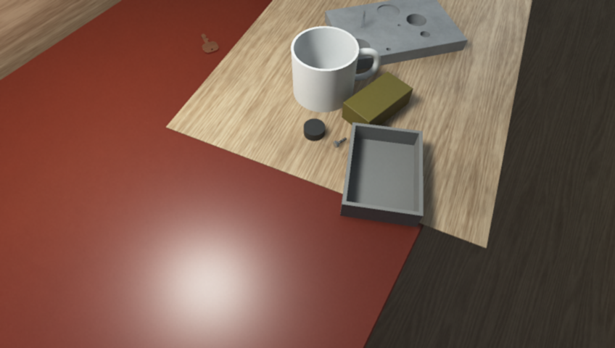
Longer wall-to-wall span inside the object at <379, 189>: 0.11 m
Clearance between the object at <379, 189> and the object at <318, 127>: 0.04 m
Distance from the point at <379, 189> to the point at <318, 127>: 0.12 m
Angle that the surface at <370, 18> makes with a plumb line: 90°
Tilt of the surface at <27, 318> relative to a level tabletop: 0°
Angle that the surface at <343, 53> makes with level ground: 90°
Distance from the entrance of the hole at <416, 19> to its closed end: 0.02 m
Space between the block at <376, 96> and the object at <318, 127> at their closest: 0.03 m
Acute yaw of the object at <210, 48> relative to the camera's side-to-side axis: 63°
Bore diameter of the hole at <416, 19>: 0.03 m
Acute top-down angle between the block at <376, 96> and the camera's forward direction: 48°
